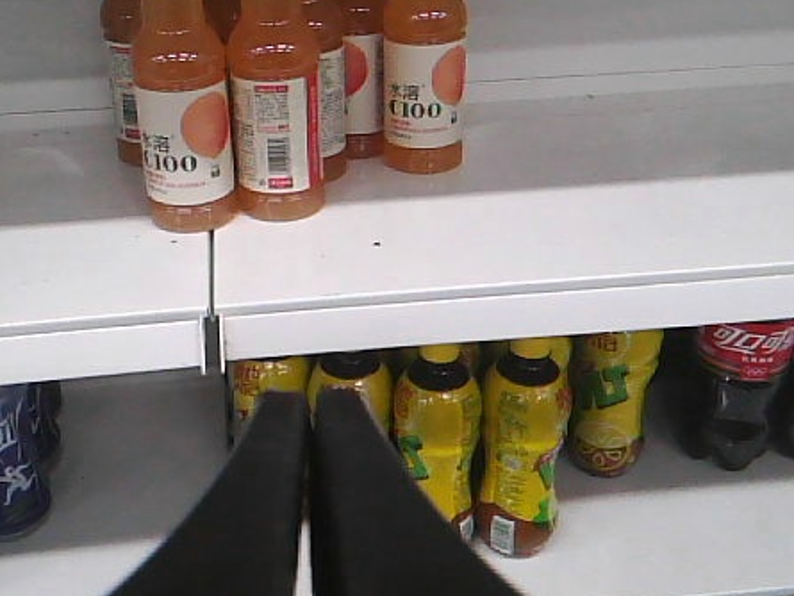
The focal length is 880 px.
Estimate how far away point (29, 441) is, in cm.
75.9
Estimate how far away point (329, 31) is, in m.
0.634
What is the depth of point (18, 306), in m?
0.542
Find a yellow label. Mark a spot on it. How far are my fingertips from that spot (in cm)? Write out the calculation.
Where the fingertips would meet: at (311, 455), depth: about 12.0 cm
Yellow label: at (523, 418), depth: about 66.4 cm
Ahead = object depth - fingertip depth = 66.4 - 12.0 = 54.4 cm
Right of the fingertips: about 16.0 cm
Down from the fingertips: about 10.8 cm
Total distance = sqrt(ahead^2 + right^2 + down^2) = sqrt(54.4^2 + 16.0^2 + 10.8^2) = 57.7 cm
